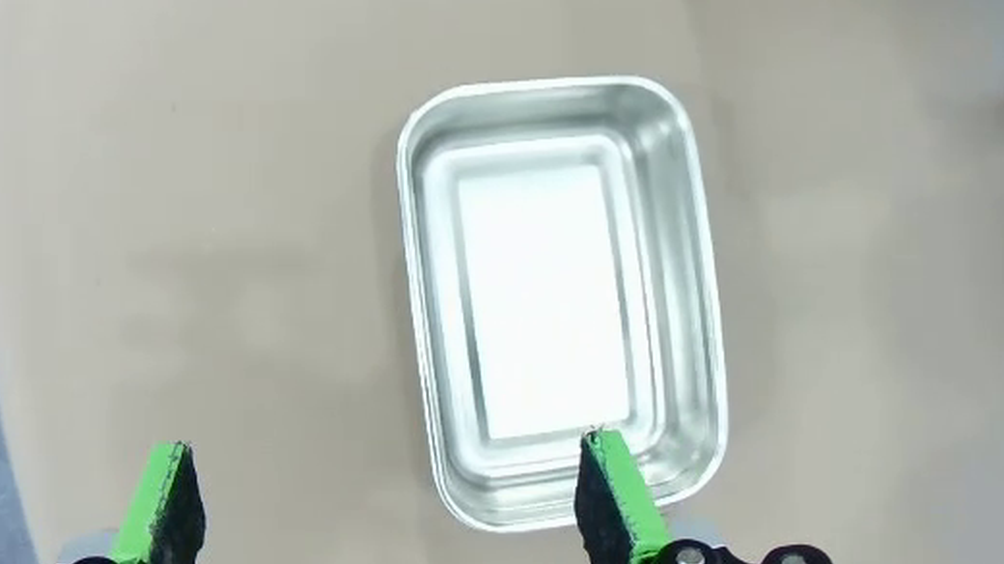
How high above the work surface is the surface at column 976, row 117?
approx. 0.0 cm
